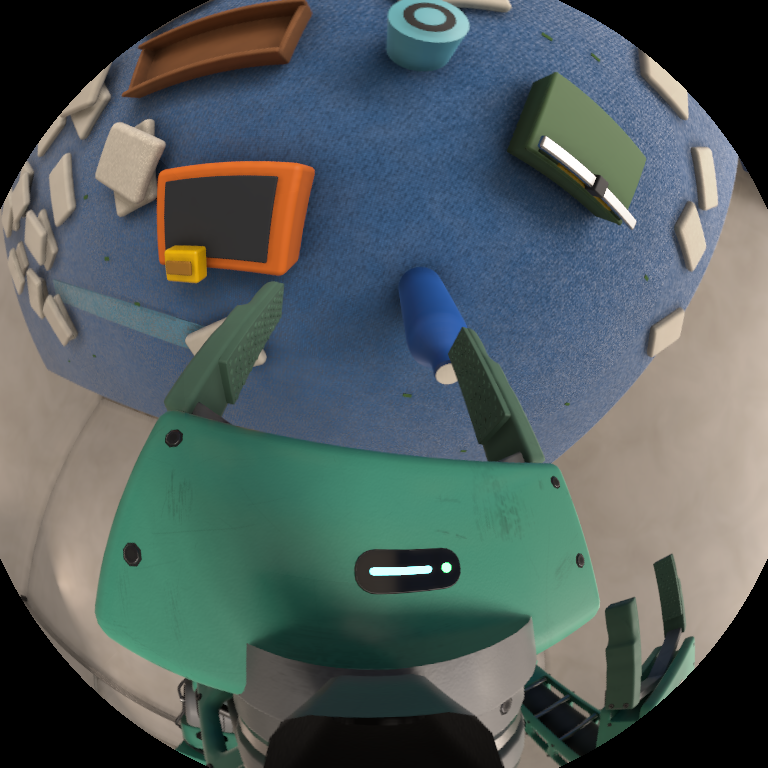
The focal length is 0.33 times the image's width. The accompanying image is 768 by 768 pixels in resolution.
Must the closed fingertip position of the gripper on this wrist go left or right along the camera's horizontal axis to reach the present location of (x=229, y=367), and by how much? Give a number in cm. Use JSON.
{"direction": "left", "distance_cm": 4.6}

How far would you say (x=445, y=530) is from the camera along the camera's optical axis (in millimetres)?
42

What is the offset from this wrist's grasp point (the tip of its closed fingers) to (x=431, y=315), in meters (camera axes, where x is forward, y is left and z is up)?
(0.055, -0.044, 0.018)

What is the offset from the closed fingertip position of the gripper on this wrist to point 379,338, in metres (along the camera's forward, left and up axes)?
(0.217, 0.000, 0.028)

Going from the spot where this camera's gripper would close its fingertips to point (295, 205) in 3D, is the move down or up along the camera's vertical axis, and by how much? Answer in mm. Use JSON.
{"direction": "up", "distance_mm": 130}

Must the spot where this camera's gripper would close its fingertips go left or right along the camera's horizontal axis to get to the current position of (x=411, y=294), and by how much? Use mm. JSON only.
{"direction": "right", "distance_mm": 34}

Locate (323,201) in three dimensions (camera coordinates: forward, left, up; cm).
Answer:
(22.7, 6.7, 20.3)

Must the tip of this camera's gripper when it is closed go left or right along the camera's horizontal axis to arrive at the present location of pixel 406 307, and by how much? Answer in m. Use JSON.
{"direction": "right", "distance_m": 0.028}

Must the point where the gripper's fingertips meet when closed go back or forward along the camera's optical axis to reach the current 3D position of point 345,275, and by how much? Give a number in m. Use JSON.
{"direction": "forward", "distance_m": 0.151}

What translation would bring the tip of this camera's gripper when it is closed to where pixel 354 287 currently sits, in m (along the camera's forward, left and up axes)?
(0.162, 0.031, 0.085)

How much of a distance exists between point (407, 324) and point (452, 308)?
0.042 m

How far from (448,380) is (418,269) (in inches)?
6.37

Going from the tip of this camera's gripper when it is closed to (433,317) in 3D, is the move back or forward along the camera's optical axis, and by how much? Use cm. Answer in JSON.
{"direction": "forward", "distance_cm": 5.3}

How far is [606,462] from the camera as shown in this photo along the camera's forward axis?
1.350m

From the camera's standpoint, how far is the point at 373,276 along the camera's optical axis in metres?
0.294

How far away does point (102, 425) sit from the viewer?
4.421 feet

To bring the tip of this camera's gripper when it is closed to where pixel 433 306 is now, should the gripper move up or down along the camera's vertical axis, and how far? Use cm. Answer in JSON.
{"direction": "up", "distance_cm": 2.8}

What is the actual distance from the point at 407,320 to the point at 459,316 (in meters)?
0.046

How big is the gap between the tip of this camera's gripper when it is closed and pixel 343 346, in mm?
232

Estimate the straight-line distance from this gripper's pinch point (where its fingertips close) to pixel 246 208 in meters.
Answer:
0.181
